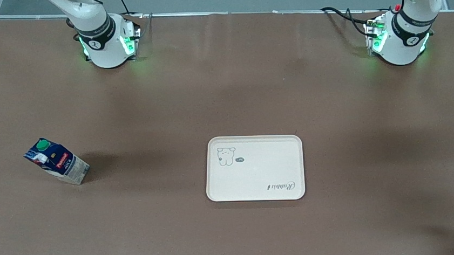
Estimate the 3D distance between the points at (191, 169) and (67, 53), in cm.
67.6
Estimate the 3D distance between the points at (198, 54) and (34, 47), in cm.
61.8
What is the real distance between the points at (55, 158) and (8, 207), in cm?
29.1
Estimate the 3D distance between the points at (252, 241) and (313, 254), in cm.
18.1
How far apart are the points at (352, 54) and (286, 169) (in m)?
0.52
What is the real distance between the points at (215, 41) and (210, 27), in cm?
6.5
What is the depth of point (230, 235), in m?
1.06
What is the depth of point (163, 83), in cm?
126.2
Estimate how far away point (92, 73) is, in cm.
128.5
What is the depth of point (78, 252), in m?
1.06
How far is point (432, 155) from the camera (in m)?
1.14
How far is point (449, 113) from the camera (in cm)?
119.8
